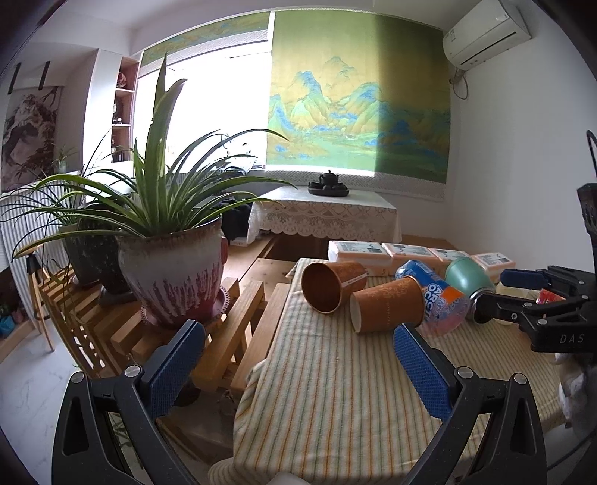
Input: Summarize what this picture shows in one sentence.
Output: A robot's grippers reach toward a striped-cloth table holding brown cups, a bottle and several packages in a bright room with potted plants.
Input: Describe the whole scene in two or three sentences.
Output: The view is a wide-angle shot of a bright room with white walls, a large window and a green landscape blind. In front is a table with a striped cloth holding two brown cups lying on their sides and other items, with a large leafy plant in a pot to the left. Black gripper parts with blue pads show at the bottom, and another black gripper reaches in from the right.
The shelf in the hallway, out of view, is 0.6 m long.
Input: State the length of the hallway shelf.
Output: 0.6 m
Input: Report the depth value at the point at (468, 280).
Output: About 292 mm
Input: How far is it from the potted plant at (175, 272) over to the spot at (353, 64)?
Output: About 1888 mm
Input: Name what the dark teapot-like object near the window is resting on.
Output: A table with a white lace cloth
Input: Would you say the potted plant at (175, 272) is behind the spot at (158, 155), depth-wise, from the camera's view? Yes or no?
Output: Yes
